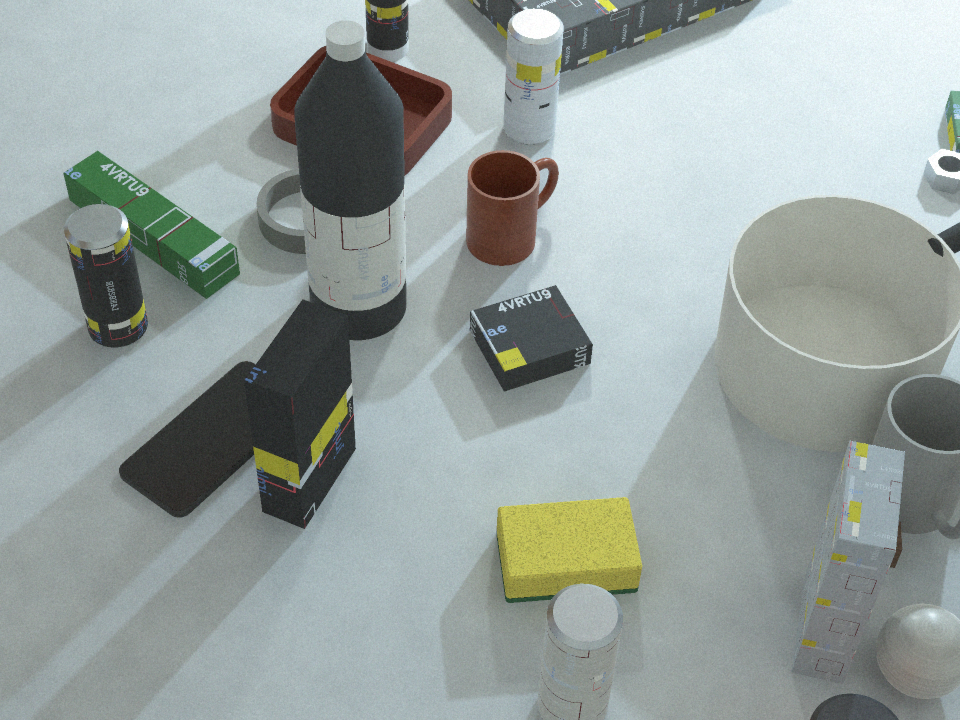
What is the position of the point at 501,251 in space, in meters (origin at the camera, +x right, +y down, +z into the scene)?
(0.020, -0.101, 1.496)

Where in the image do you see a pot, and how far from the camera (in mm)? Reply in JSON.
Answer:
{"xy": [833, 310], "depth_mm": 1479}

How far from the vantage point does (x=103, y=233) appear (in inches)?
52.72

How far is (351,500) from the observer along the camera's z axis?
1.334 m

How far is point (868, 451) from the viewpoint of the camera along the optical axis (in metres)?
1.147

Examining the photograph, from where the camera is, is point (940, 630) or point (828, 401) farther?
point (828, 401)

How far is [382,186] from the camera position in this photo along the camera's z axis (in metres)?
1.314

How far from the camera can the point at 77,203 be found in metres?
1.544

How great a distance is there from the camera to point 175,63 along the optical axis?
1.688 meters

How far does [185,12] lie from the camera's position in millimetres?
1743

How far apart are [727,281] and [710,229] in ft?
0.625

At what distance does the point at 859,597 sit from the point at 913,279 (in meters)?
0.395

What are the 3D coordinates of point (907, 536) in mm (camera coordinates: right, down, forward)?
(352, 145, 1324)

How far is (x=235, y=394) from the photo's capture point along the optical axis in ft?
4.570

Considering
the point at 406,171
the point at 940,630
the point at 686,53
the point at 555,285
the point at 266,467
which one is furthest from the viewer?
the point at 686,53

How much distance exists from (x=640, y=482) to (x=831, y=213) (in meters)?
0.303

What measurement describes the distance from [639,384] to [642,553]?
0.583ft

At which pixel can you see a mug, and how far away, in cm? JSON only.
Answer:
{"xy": [505, 219], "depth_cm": 146.4}

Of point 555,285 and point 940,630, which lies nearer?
point 940,630
